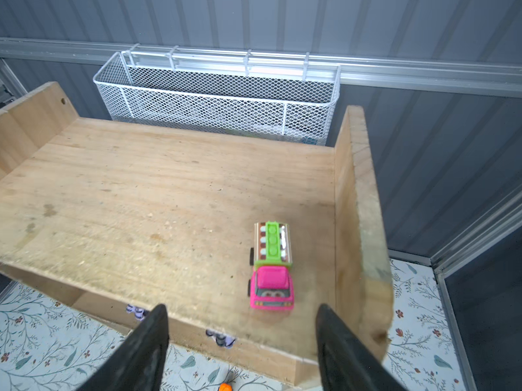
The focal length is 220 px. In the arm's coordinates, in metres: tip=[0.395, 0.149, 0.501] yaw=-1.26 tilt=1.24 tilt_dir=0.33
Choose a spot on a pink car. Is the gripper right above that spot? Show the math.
Pink car: pixel (270, 292)
Going straight down, the gripper lands at: (245, 350)
Error right in the image ≈ 0.016 m
Error up in the image ≈ 0.024 m
Image right, in the arm's axes = (cos(yaw), sin(yaw)) = (cos(-1.26), sin(-1.26)) = (0.306, -0.952)
Image up, in the arm's axes = (-sin(yaw), cos(yaw)) = (0.952, 0.306)
Move = error right × image right + error up × image up = 0.016 × (0.306, -0.952) + 0.024 × (0.952, 0.306) = (0.028, -0.008) m
New position = tip + move = (0.395, 0.149) + (0.028, -0.008) = (0.423, 0.141) m
Distance to move = √(0.028² + (-0.008)²) = 0.029 m
Lined up (within 0.02 m)? 0.029 ≥ 0.02, so no
